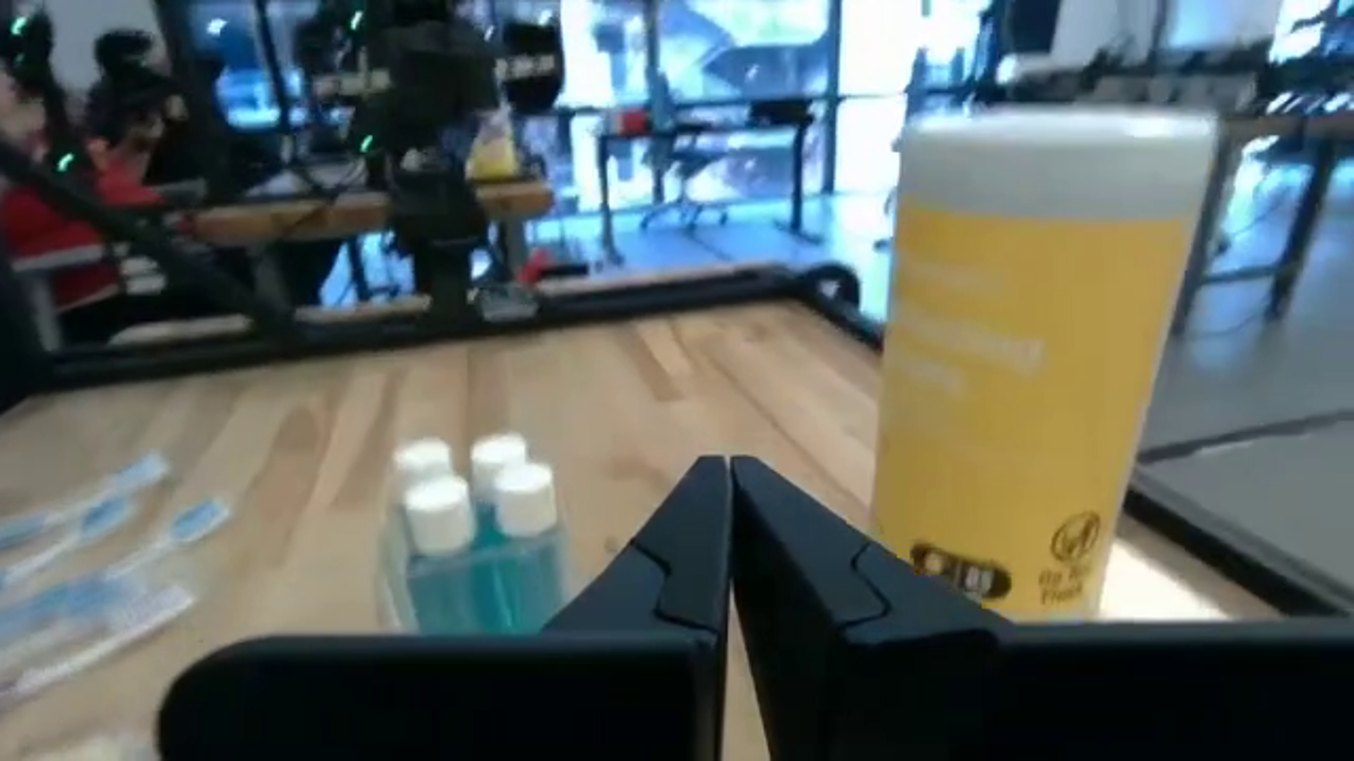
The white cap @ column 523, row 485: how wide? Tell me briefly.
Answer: Close to 2.1 centimetres.
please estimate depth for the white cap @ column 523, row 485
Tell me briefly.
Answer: Somewhere near 26.0 centimetres.
